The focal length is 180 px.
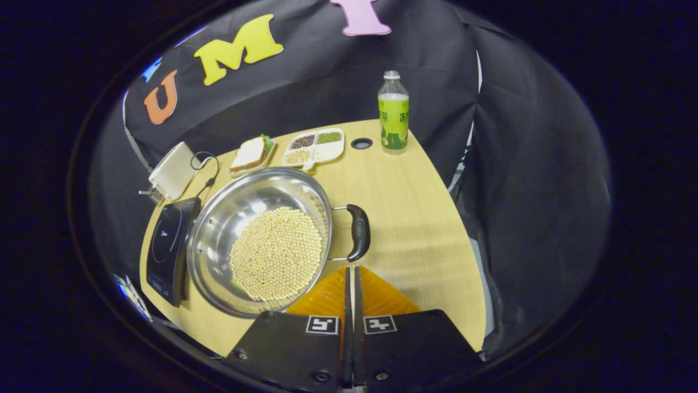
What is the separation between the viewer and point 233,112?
1.669 feet

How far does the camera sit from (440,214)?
0.261 meters

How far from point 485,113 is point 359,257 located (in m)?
0.863

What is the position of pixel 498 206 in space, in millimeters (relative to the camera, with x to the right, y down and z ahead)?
(688, 26, 595)

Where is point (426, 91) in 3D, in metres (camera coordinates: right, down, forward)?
(0.320, -0.511, 0.544)

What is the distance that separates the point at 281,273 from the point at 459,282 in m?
0.260

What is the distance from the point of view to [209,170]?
51.7cm

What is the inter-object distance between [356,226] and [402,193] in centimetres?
14.8

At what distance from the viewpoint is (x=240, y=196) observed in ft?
0.967

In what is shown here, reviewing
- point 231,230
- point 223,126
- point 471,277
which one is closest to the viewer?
point 471,277

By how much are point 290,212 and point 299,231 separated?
0.166 ft

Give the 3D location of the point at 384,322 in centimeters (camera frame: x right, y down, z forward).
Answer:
(1.6, 6.4, 6.2)

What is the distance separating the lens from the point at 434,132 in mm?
704

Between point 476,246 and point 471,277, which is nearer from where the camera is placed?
point 471,277

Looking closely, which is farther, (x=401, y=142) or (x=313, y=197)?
(x=401, y=142)

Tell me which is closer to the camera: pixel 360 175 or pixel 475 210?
pixel 360 175

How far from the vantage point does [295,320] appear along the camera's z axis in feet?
0.206

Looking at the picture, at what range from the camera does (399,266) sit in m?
0.222

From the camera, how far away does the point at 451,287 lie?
182 millimetres

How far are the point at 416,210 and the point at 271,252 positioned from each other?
252mm

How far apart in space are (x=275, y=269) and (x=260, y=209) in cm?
13.9

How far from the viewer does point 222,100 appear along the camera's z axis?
1.474 feet

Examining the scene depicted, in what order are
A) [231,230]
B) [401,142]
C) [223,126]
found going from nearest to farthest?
[231,230]
[401,142]
[223,126]
